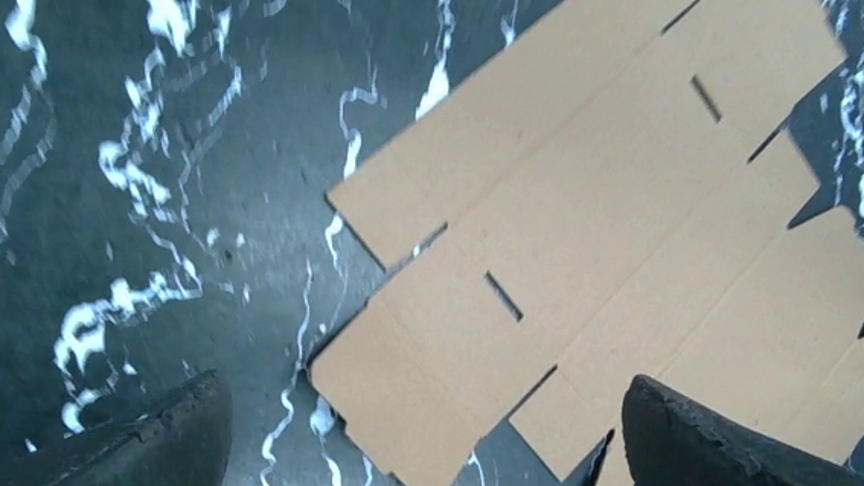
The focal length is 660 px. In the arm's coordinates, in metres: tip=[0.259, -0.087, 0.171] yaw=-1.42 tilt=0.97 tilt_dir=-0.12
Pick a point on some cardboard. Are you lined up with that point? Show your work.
Cardboard: pixel (611, 179)
Going straight down, the gripper lands at: (302, 359)
Error right in the picture: about 0.164 m
Error up in the picture: about 0.096 m
Picture right, in the arm's axes = (cos(yaw), sin(yaw)) = (cos(-1.42), sin(-1.42)) = (0.150, -0.989)
Picture up, in the arm's axes = (-sin(yaw), cos(yaw)) = (0.989, 0.150)
Move = error right * picture right + error up * picture up = 0.164 * (0.150, -0.989) + 0.096 * (0.989, 0.150) = (0.120, -0.148) m
Target = tip + move = (0.259, -0.087) + (0.120, -0.148) = (0.379, -0.235) m
Distance to move = sqrt(0.120^2 + (-0.148)^2) = 0.191 m
Lined up (within 0.02 m)? 0.191 >= 0.02, so no
